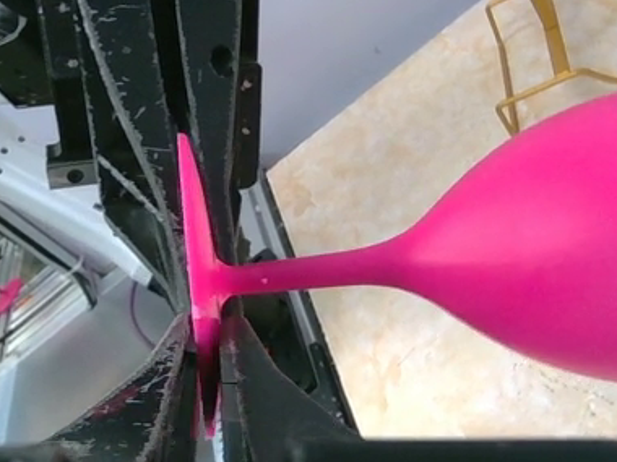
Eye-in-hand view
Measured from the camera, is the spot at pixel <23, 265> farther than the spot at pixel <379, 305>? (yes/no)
yes
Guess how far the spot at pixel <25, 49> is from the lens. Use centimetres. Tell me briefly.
The depth is 29.4 centimetres.
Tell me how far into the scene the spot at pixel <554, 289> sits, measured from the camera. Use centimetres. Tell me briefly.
It's 14.5 centimetres away.
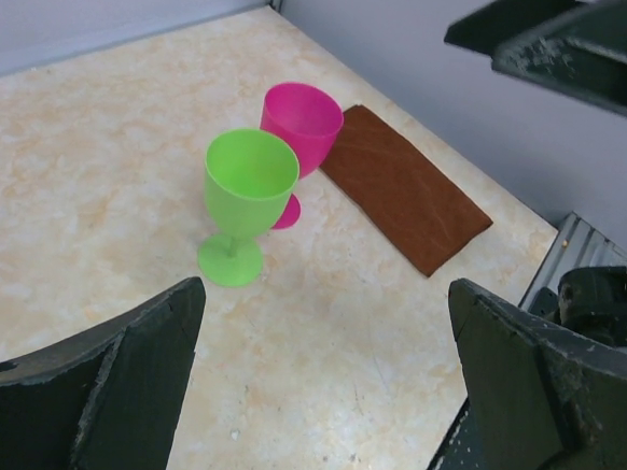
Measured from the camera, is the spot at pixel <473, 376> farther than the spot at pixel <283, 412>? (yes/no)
no
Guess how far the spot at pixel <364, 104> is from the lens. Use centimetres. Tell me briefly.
The depth is 74.3 centimetres.
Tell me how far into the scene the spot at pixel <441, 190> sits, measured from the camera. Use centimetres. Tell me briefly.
It's 64.5 centimetres away.
